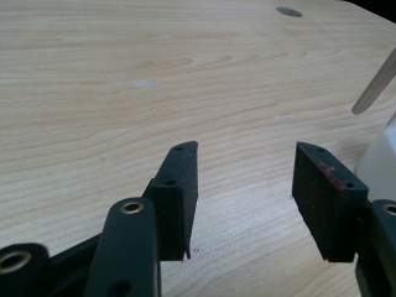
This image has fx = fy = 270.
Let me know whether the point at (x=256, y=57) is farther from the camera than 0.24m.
Yes
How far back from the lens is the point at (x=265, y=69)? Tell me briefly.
Maybe 0.294m.
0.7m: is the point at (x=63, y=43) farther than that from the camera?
No
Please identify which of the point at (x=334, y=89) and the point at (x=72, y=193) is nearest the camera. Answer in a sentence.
The point at (x=72, y=193) is closest.
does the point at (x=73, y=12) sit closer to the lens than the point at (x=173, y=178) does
No
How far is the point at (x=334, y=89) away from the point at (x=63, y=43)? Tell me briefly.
Around 0.287m, point to point.
